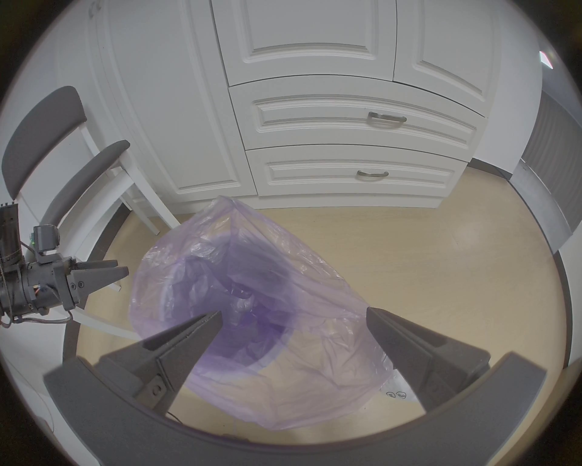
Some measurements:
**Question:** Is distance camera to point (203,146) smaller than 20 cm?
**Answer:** nope

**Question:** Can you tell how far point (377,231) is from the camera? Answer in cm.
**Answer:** 52.4 cm, roughly.

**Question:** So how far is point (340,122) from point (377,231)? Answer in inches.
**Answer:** Looks like 15.0 in.

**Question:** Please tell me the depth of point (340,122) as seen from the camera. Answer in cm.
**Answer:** Close to 34.1 cm.

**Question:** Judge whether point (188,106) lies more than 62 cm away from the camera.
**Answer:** nope

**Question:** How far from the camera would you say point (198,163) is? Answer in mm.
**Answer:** That's 454 mm.

